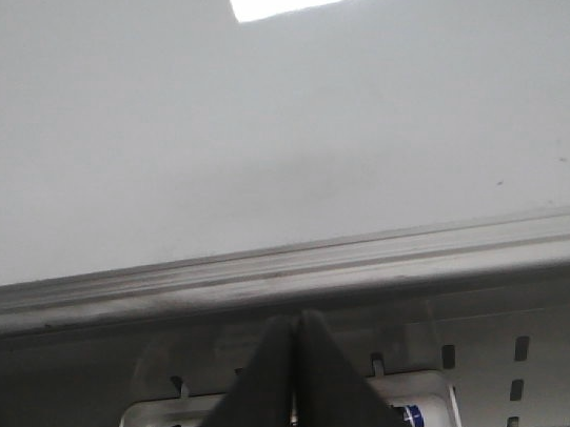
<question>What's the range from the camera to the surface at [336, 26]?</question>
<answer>Looks like 0.199 m.</answer>
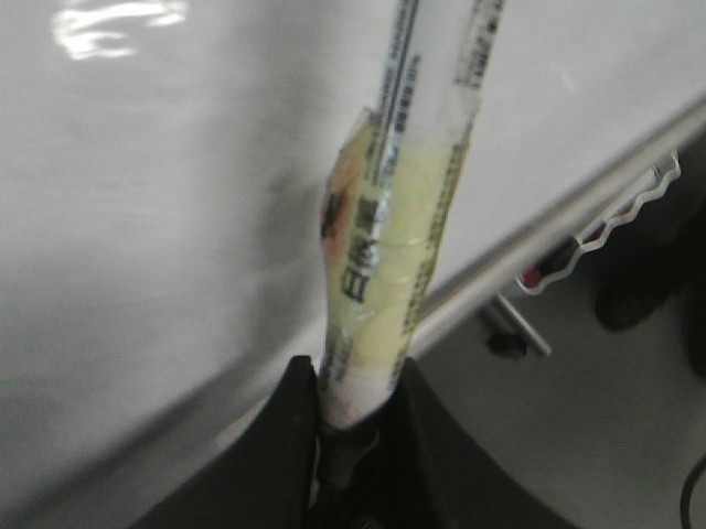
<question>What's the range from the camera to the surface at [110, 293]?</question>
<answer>Looks like 0.124 m.</answer>
